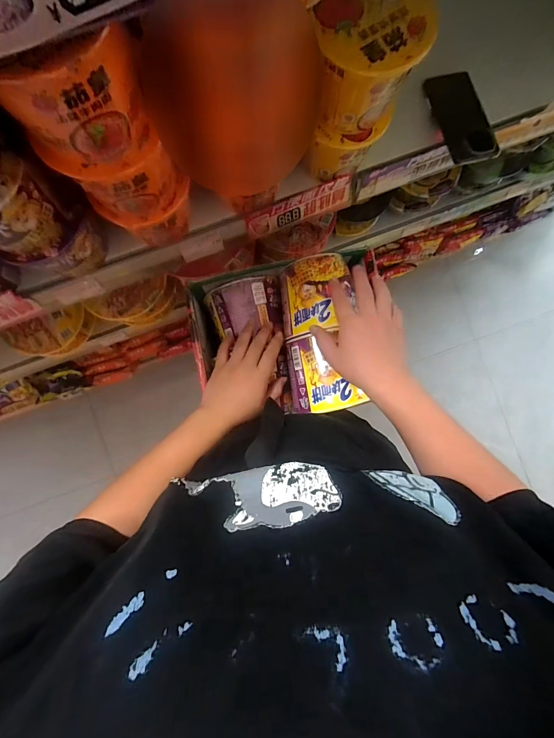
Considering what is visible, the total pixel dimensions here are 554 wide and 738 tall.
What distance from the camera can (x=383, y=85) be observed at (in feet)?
1.17

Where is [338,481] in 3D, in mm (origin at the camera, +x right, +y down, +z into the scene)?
(51, 92, 274)

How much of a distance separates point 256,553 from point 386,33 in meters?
0.49

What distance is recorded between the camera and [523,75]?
0.65 metres

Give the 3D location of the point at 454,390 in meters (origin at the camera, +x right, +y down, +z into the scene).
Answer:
(0.738, 0.088, 1.386)

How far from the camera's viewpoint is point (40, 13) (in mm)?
186

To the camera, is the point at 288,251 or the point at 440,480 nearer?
the point at 440,480

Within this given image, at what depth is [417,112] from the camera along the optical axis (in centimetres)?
54.8

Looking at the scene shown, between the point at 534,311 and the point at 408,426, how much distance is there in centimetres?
149.8

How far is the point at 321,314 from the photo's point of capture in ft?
1.58

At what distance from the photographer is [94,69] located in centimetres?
23.2

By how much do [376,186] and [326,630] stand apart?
611mm

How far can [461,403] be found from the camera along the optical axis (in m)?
1.38

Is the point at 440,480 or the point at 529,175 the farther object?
the point at 529,175

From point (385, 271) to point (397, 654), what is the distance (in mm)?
1131

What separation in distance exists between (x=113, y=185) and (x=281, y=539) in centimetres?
36.8

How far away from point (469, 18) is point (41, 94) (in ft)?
2.40

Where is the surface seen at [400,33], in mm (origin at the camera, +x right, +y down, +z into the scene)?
(125, -339, 337)

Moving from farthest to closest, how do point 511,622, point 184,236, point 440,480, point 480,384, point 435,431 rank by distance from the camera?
point 480,384, point 184,236, point 435,431, point 440,480, point 511,622

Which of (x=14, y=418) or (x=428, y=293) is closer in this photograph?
(x=14, y=418)

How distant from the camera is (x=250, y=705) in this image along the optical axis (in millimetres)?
158

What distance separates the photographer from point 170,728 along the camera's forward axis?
0.482ft

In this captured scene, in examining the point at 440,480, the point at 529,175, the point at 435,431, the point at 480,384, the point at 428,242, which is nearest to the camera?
the point at 440,480
